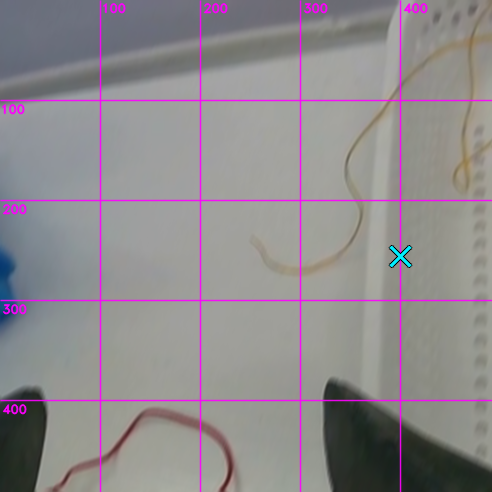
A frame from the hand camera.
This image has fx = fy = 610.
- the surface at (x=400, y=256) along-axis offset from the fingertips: 12.9 cm
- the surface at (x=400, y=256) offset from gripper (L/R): right by 10.1 cm
